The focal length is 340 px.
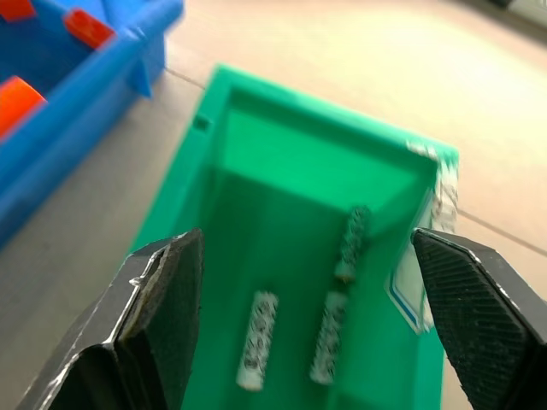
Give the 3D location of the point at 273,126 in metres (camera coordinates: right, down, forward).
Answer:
(0.002, -0.038, 0.165)

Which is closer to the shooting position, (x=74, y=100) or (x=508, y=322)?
(x=508, y=322)

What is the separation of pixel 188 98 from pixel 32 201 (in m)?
0.115

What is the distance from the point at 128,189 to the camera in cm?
20.0

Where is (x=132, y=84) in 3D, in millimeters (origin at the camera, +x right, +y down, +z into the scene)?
(-83, -72, 202)

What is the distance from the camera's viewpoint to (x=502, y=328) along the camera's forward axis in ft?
0.203

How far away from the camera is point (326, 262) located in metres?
0.202

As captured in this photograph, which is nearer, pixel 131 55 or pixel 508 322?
pixel 508 322

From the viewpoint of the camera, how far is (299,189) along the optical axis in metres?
0.209

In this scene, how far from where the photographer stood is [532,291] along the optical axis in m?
0.063

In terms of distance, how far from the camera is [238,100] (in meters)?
0.157

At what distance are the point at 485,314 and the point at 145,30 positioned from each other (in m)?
0.188

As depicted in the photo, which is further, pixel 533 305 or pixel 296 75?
pixel 296 75

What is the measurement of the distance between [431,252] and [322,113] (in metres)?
0.084

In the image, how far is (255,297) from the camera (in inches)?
7.32

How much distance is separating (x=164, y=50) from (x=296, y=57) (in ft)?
0.339

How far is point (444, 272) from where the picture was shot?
0.083 m

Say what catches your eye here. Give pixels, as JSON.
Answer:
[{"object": "green bin", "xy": [257, 206]}]
